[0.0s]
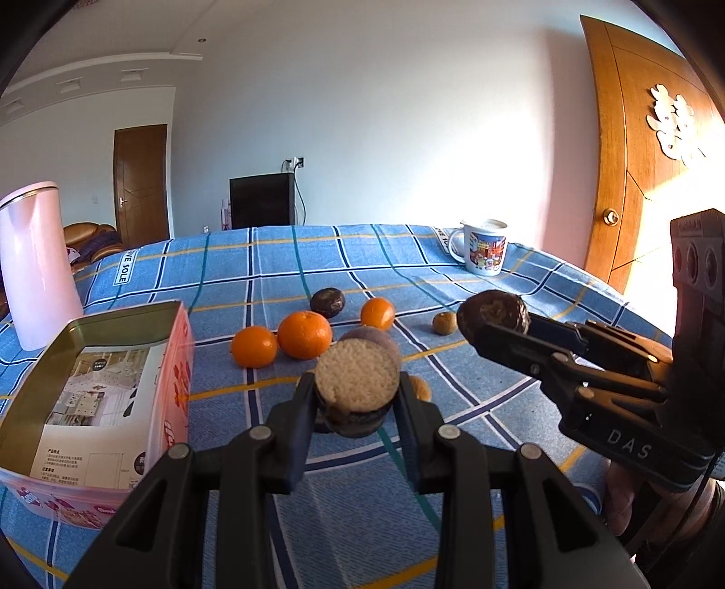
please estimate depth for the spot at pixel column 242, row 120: 184.1 centimeters.
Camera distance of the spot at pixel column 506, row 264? 49.5 centimeters.
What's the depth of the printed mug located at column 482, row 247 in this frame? 45.3 centimeters.
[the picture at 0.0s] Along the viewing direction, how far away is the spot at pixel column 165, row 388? 13.1 centimeters.
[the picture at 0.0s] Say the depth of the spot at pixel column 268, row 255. 42.6 centimeters.
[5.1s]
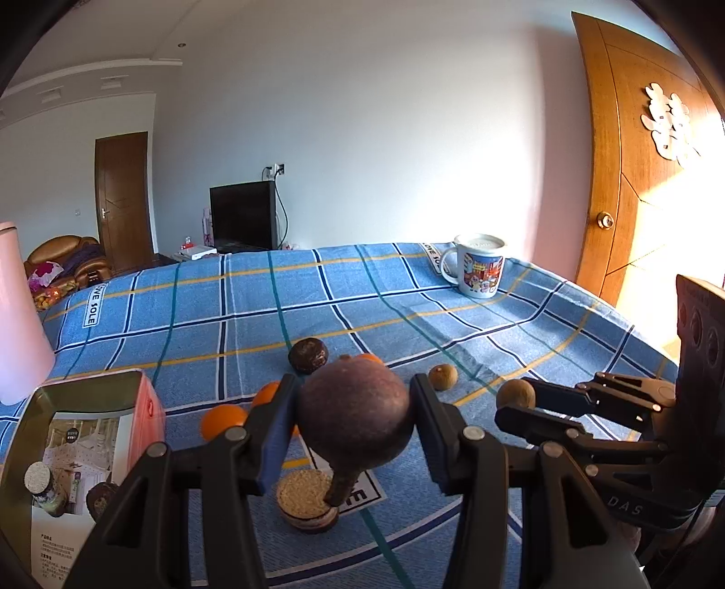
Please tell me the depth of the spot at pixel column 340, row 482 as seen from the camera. 8.7 centimeters.
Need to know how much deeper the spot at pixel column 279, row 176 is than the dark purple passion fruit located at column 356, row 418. 150.2 centimeters.
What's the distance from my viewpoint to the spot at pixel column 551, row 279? 40.5 centimeters.
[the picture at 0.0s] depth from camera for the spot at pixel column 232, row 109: 187.4 centimeters.
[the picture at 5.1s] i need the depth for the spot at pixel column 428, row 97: 94.8 centimeters.
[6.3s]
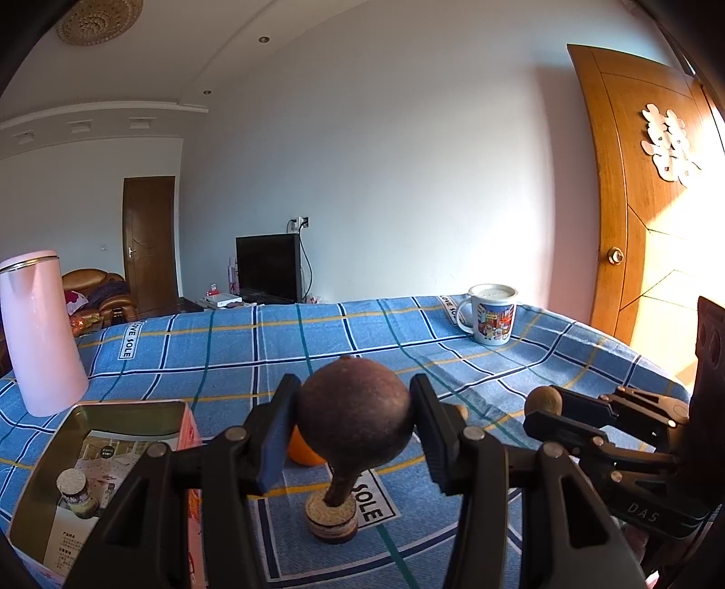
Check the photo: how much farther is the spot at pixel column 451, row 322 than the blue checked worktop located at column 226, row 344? 12.9 centimeters.
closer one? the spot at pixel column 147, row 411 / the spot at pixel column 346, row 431 The spot at pixel column 346, row 431.
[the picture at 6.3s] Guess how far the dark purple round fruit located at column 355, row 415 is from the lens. 8.8 centimeters.
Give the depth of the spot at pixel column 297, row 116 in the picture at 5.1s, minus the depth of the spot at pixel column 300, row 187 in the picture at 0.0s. -33.6 centimeters.
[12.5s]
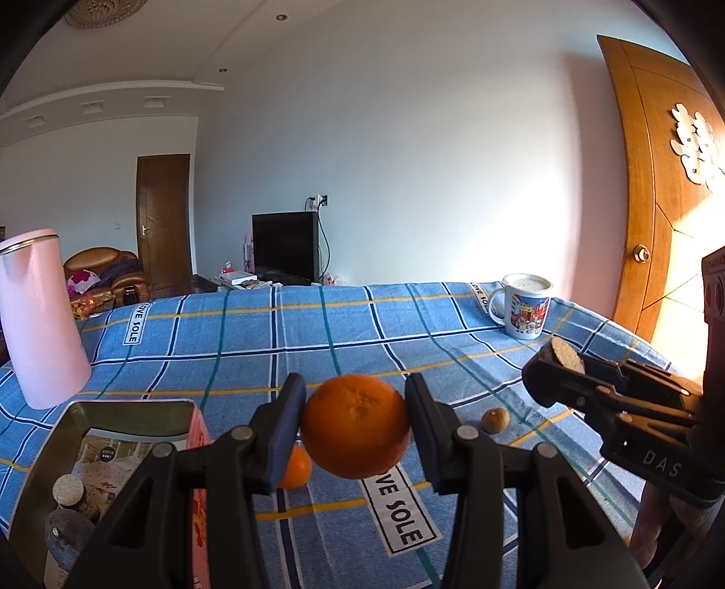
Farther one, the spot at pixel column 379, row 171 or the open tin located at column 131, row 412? The spot at pixel column 379, row 171.
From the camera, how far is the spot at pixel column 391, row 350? 38.1 centimeters.
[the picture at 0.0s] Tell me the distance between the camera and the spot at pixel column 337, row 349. 11.1 centimeters.
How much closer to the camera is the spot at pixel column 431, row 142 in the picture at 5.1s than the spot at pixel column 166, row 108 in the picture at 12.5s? 139.2 centimeters.
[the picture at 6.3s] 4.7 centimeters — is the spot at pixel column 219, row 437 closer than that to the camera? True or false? False.
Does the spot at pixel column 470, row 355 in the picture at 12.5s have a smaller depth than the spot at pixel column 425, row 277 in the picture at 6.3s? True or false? True.
